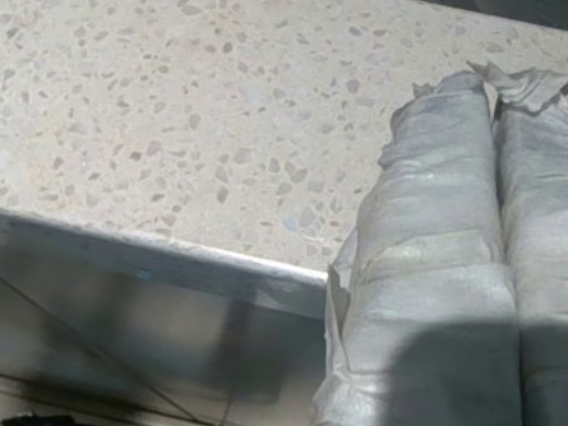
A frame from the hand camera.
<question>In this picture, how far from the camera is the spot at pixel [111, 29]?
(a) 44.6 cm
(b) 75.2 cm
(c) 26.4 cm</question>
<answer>c</answer>
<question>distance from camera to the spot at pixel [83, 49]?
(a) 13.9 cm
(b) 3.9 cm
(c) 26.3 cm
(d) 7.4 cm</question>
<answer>c</answer>
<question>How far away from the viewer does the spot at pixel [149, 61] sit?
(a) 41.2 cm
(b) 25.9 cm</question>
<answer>b</answer>
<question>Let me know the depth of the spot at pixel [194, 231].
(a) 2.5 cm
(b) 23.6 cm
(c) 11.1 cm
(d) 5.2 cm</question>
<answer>b</answer>
